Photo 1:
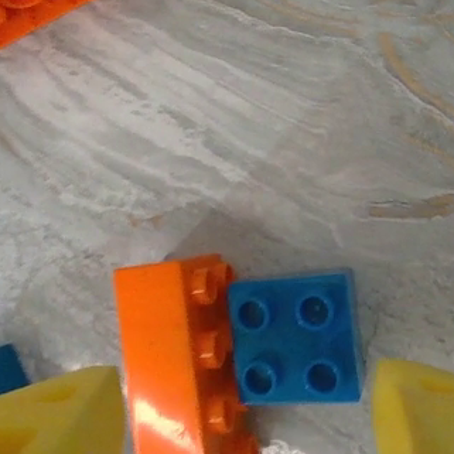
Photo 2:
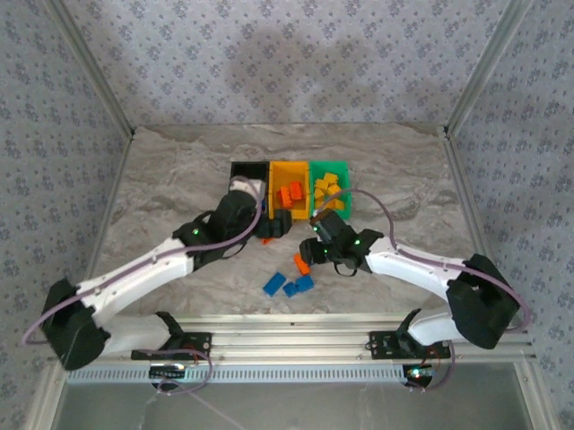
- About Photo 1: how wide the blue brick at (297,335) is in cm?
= 3.2
